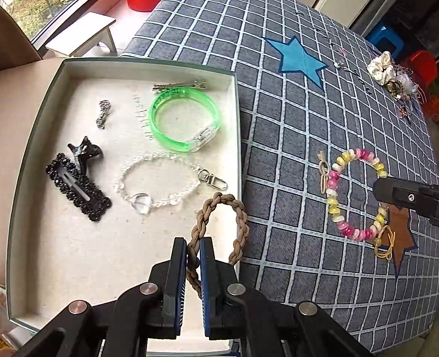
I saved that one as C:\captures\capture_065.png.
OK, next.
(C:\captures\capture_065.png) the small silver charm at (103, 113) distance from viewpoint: 22 cm
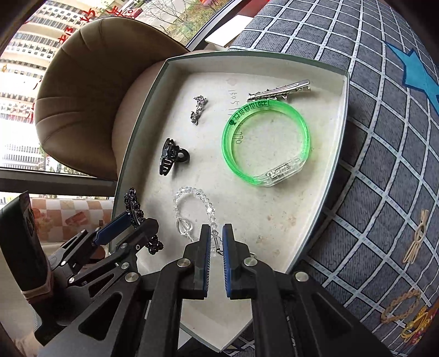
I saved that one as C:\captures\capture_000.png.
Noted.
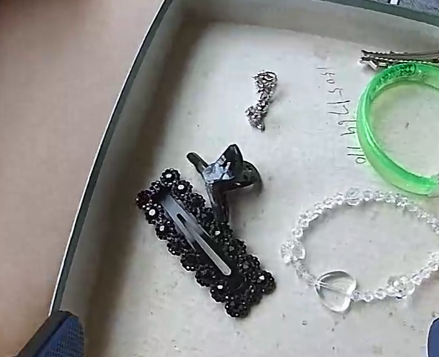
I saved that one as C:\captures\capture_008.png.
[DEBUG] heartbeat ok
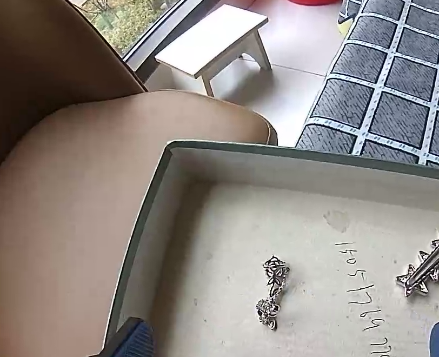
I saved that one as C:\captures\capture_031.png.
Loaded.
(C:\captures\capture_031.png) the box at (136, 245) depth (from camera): 15 cm
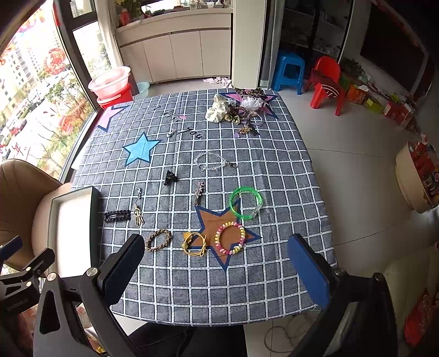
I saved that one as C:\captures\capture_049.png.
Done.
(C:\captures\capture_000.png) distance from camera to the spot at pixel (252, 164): 15 cm
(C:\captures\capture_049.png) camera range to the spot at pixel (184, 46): 120 cm
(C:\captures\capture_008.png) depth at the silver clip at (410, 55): 22 cm
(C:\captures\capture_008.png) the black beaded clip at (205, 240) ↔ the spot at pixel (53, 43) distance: 36 cm
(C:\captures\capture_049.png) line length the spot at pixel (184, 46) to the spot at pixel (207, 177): 159 cm
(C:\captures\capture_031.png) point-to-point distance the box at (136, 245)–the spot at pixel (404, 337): 13 cm
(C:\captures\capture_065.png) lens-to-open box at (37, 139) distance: 18 cm
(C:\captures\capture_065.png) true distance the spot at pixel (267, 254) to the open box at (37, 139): 27 cm
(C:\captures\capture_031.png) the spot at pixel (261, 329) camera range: 15 cm
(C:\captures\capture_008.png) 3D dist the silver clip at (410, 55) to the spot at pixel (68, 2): 42 cm
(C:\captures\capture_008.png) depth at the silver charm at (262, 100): 23 cm
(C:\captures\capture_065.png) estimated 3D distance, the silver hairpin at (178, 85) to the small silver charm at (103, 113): 9 cm
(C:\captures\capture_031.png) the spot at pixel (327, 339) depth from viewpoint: 14 cm
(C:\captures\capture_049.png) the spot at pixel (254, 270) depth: 32 cm
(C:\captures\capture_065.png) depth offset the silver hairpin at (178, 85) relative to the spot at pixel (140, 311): 19 cm
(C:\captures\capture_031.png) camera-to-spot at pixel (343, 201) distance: 17 cm
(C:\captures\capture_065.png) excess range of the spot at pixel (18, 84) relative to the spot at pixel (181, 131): 8 cm
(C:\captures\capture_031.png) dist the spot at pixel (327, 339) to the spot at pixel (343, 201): 7 cm
